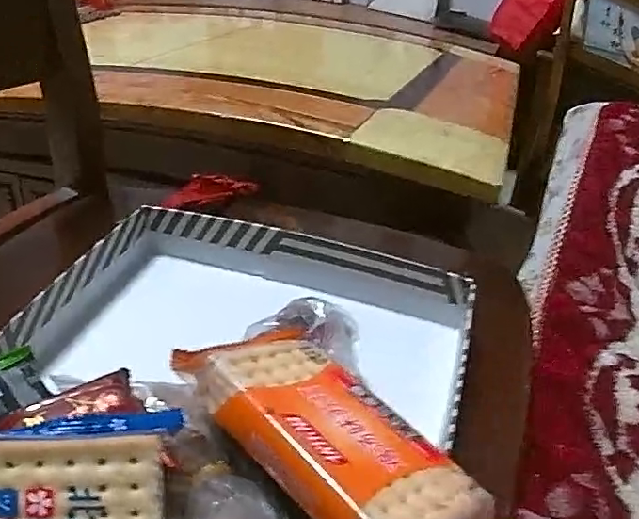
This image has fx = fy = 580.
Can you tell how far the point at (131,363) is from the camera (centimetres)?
Approx. 29.8 cm

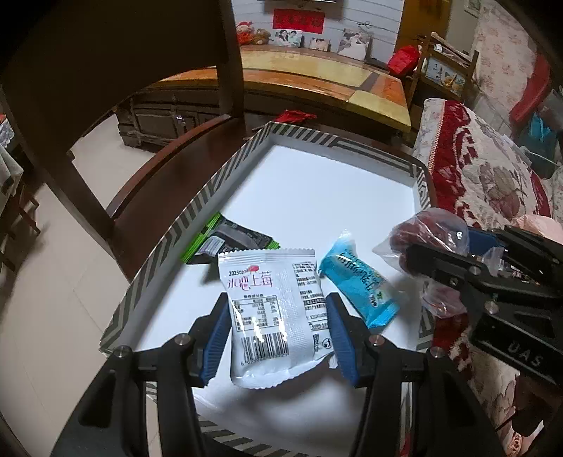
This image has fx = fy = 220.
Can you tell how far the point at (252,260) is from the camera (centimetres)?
Approx. 12.6 cm

